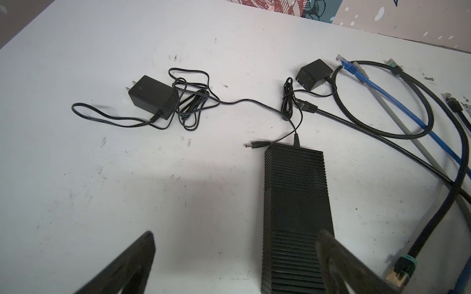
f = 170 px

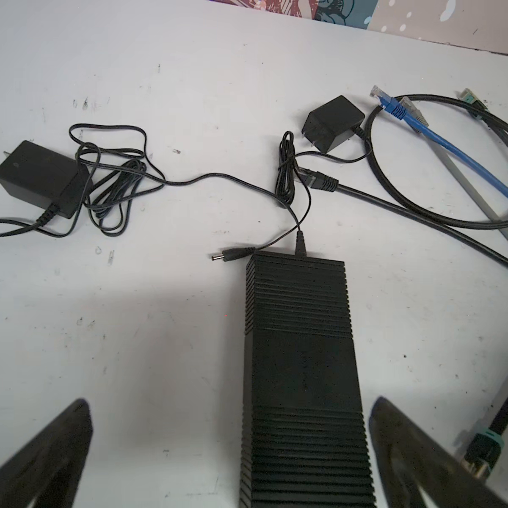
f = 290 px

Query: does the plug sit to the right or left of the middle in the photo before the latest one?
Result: left
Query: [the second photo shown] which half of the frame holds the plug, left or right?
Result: left
